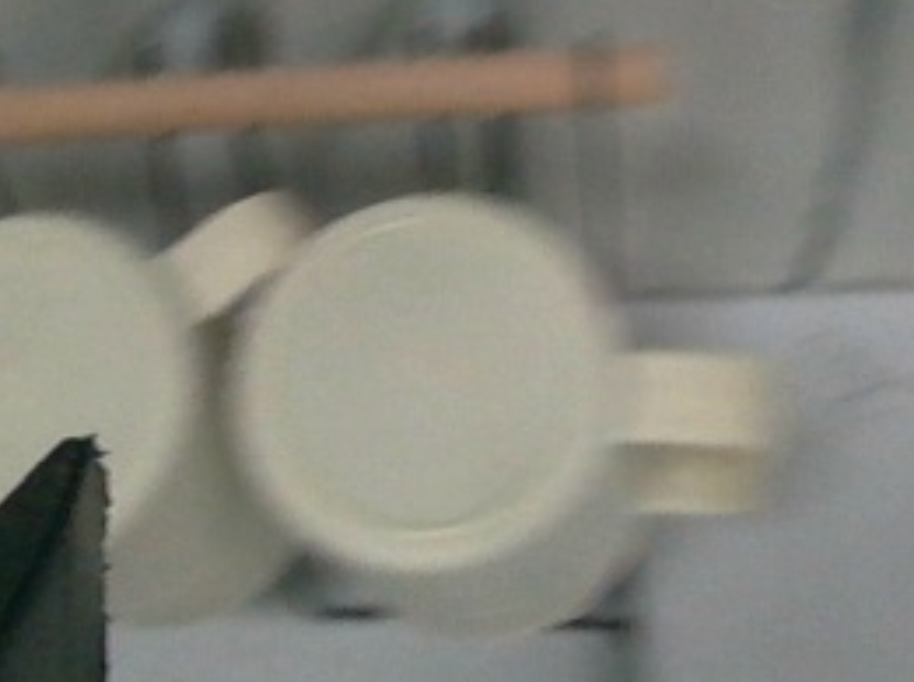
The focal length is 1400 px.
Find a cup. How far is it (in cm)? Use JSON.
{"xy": [446, 421], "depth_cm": 25.4}
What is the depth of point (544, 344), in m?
0.254
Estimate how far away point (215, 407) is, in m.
0.264
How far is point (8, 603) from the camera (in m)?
0.080
